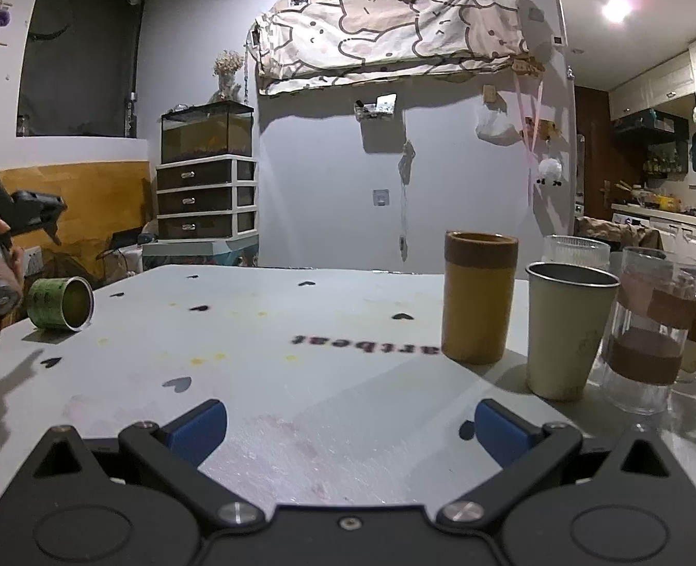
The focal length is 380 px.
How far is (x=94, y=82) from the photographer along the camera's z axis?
3.785 feet

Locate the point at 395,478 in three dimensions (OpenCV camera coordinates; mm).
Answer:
(27, 113, 202)

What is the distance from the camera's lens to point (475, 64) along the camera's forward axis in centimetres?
104.8

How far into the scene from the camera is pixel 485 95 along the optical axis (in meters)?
1.089

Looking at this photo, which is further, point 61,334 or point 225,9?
point 225,9

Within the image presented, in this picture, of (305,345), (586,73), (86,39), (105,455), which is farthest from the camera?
(586,73)

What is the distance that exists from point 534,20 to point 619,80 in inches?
80.16

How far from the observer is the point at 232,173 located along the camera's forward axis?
116.6 cm

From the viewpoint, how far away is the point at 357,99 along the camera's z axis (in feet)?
3.941

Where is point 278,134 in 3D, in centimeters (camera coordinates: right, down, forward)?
(-25.2, -53.9, 130.2)

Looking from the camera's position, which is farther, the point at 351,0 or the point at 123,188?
the point at 123,188

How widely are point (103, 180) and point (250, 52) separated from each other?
734 mm

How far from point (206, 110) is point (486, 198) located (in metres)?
0.991

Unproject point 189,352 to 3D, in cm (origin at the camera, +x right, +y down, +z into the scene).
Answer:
(-16.6, 7.1, 37.4)

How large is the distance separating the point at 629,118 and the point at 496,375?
3.135 metres

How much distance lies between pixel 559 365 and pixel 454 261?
131 mm

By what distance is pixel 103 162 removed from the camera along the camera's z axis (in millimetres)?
1200

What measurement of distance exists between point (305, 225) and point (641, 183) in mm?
3071

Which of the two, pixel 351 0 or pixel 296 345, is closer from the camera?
pixel 296 345

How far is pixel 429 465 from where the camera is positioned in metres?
0.211

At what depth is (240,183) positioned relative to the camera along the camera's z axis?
4.048ft

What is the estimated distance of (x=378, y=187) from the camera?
1.265 metres

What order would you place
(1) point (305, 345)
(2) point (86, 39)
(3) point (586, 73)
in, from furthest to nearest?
(3) point (586, 73), (2) point (86, 39), (1) point (305, 345)
